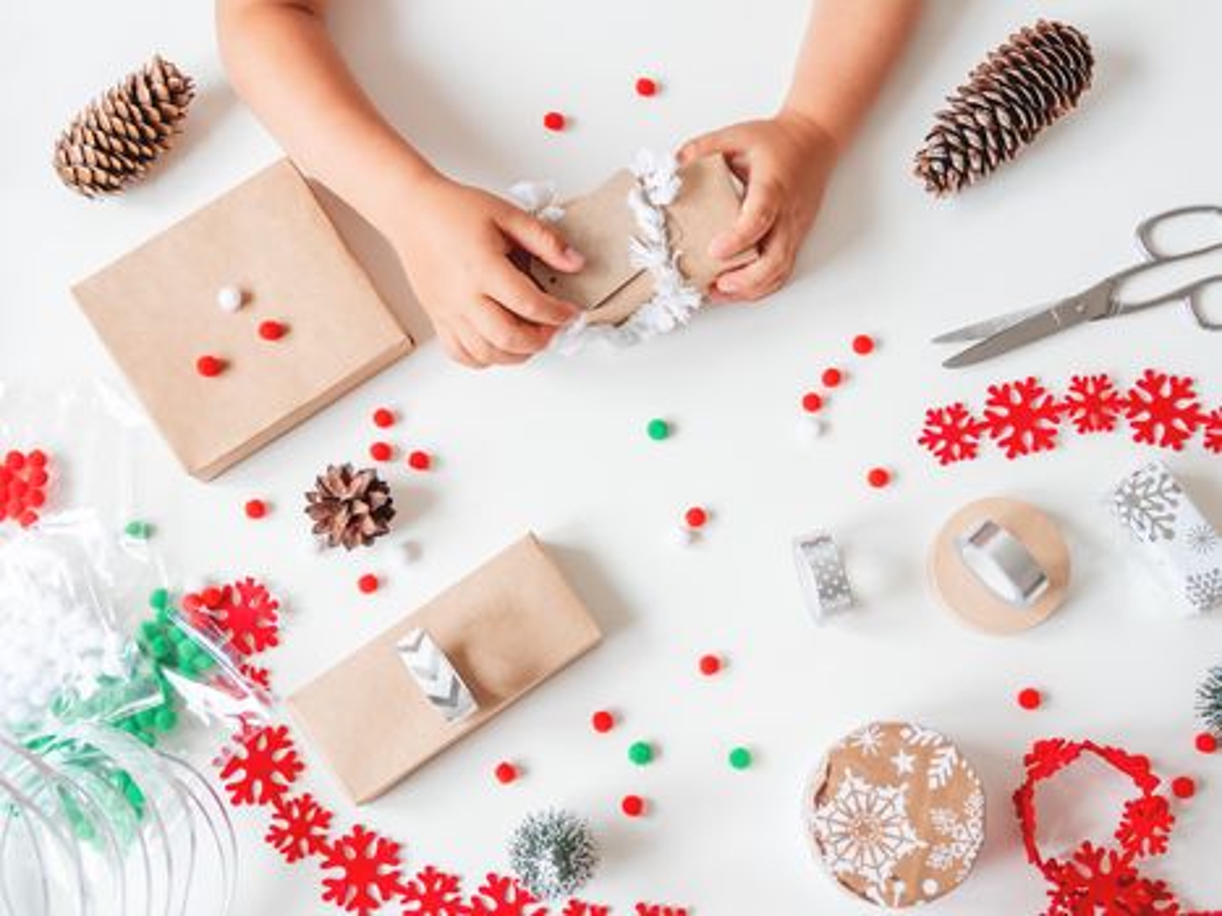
Prompt: Need the pine cone near (x=1006, y=105)'s length. Report lengths in cm. Answer in a sentence.
Response: The object referred to as the pine cone near (x=1006, y=105) is roughly 10.5 cm long.

Prompt: Camera distance of the red felt snowflake near (x=260, y=765) (cm)? Answer in a sentence.
Response: In this image, the depth of the red felt snowflake near (x=260, y=765) is roughly 101.4 cm.

Prompt: Looking at the picture, what's the actual width of the kraft paper gift box near (x=276, y=289) (cm)? Answer in a sentence.
Response: Width-wise, the kraft paper gift box near (x=276, y=289) comes in at 12.3 cm.

Prompt: Teleop here, how wide is the red felt snowflake near (x=260, y=765) so I can set the jaws (cm)? Answer in a sentence.
Response: The red felt snowflake near (x=260, y=765) is approximately 4.4 cm in width.

